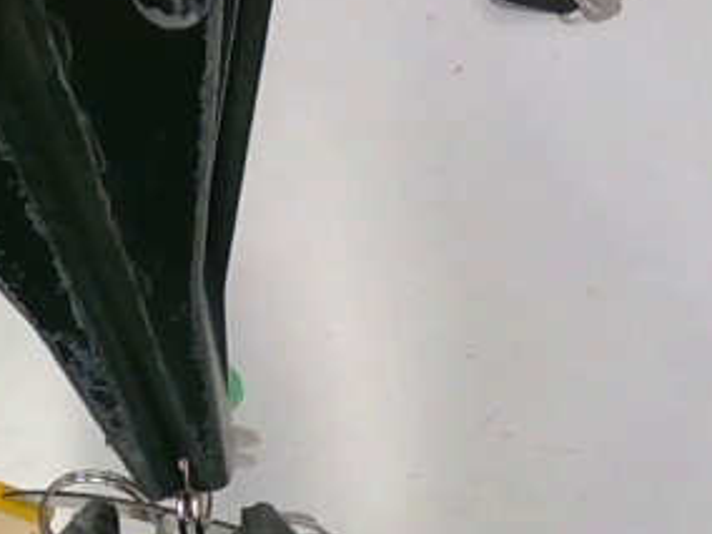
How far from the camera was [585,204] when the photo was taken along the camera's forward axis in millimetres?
491

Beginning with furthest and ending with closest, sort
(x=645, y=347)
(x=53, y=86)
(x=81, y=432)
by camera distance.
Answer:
(x=645, y=347)
(x=81, y=432)
(x=53, y=86)

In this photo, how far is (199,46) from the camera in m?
0.093

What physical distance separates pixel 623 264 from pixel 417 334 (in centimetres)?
10.2

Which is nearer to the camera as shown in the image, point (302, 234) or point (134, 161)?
point (134, 161)

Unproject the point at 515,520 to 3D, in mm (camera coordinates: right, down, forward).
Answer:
(66, 106, 412)

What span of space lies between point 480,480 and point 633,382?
0.083m

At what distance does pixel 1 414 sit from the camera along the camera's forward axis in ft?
1.352

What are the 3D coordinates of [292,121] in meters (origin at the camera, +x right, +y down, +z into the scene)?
(-0.033, -0.071, 0.501)

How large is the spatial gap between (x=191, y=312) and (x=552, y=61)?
0.443m

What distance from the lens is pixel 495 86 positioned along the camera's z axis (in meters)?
0.521

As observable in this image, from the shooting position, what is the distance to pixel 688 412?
443 mm

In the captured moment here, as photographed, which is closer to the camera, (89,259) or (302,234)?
(89,259)

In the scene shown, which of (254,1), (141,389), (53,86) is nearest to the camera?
(53,86)

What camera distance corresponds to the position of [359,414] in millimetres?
429

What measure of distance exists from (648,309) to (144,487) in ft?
1.207

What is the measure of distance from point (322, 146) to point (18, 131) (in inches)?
15.82

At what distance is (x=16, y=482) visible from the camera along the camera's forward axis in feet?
1.305

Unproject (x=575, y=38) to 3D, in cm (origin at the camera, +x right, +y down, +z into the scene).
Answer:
(10.8, -11.3, 53.8)

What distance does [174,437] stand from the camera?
130 mm

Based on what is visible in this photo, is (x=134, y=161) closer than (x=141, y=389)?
Yes

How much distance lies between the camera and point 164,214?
0.344 ft

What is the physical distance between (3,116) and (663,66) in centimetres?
48.3
